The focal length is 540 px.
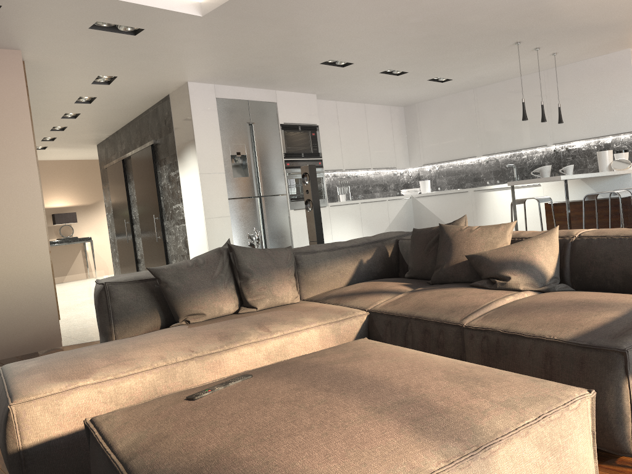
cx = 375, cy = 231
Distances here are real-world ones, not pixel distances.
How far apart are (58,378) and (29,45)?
353cm

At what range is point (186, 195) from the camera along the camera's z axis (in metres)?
6.50

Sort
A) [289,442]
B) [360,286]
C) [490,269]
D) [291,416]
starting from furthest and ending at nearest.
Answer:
1. [360,286]
2. [490,269]
3. [291,416]
4. [289,442]

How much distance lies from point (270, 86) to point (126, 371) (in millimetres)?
5193

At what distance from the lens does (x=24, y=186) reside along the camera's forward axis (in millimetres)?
4494

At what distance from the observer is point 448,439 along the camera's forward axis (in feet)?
3.92

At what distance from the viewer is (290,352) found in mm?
2489

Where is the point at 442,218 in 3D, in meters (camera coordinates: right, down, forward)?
(1.05, -0.20, 8.50)

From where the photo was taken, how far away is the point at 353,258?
11.7 feet

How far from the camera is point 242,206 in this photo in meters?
6.51

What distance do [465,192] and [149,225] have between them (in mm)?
4593

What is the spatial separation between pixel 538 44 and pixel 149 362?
5429 millimetres

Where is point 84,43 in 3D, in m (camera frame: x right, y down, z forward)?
(-2.41, -1.56, 4.50)

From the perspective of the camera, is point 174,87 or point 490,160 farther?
point 490,160

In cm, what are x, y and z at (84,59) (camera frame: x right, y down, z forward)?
(-264, -156, 491)

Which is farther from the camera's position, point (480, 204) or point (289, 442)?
point (480, 204)

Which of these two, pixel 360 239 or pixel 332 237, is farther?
pixel 332 237

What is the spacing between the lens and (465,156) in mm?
8507

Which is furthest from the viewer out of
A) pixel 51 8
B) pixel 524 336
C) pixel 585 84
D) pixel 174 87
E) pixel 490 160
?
pixel 490 160

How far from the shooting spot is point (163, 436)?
1.36 metres

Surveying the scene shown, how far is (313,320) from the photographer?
8.65ft

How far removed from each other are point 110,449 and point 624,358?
1.52 metres

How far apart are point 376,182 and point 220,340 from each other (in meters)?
6.91
